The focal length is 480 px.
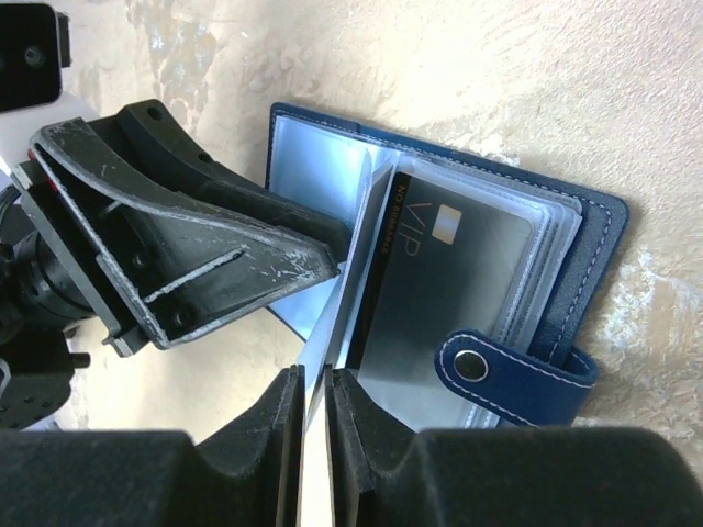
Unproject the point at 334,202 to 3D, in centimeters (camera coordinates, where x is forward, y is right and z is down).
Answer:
(20.2, -0.8, -2.6)

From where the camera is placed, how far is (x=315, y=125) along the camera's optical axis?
0.207m

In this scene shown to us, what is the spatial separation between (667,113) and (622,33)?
24 millimetres

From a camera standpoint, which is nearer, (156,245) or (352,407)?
(352,407)

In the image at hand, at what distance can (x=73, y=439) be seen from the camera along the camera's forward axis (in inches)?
1.25

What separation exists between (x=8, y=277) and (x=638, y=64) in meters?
0.269

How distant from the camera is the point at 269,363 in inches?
10.26

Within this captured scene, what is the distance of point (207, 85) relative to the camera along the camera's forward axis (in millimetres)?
284

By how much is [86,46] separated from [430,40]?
1.400 ft

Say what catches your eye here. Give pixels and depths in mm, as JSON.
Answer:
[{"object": "grey credit card", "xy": [472, 264], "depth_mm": 156}, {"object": "thin leaf", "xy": [344, 276], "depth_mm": 181}]

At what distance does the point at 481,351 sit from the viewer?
133 mm

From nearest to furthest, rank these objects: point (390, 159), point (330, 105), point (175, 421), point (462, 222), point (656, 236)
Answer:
1. point (656, 236)
2. point (462, 222)
3. point (390, 159)
4. point (330, 105)
5. point (175, 421)

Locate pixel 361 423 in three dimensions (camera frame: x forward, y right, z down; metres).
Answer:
(0.092, 0.002, 0.031)

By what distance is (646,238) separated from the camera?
12.6 cm

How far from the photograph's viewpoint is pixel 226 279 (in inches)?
7.46

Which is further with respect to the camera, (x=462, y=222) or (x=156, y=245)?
(x=156, y=245)

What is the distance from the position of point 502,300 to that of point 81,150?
161mm

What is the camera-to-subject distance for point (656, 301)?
12.5 cm
